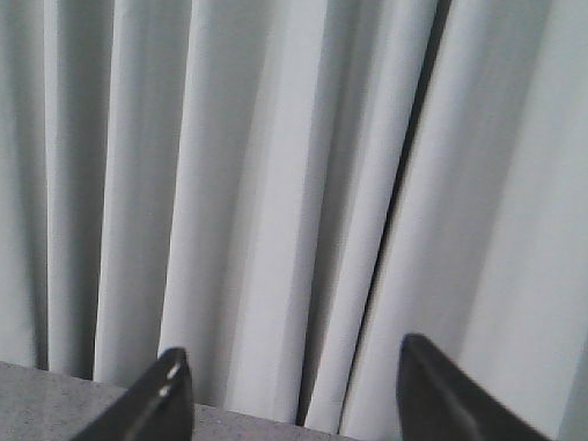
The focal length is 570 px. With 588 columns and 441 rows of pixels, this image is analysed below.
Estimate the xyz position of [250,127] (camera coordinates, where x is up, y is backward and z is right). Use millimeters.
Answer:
(110, -679, -52)

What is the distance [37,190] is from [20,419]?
0.280 m

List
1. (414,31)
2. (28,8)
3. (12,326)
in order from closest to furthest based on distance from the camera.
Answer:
(414,31) < (28,8) < (12,326)

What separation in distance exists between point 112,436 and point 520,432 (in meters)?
0.055

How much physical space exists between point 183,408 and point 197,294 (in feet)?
2.022

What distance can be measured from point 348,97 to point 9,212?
0.444m

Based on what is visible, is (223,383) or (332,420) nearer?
(332,420)

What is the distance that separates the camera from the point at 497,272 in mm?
660

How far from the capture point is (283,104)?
0.636 metres

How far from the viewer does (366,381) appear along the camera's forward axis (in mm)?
666

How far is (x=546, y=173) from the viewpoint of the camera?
61.8 cm

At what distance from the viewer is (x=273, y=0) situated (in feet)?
2.084

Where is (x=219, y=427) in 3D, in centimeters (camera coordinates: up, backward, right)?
(-24.2, -66.6, -8.7)

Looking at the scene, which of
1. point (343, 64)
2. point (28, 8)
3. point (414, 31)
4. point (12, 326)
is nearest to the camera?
point (414, 31)

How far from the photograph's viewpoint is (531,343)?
25.24 inches

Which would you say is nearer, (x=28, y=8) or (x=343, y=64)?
(x=343, y=64)

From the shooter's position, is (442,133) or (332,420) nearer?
(442,133)

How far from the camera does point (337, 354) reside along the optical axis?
26.31 inches

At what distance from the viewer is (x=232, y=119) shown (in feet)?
2.194

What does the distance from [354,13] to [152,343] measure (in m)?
0.491

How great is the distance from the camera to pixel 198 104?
638 mm

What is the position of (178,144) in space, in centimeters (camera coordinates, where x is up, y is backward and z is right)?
(9.3, -69.8, -14.1)

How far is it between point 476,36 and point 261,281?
14.02 inches
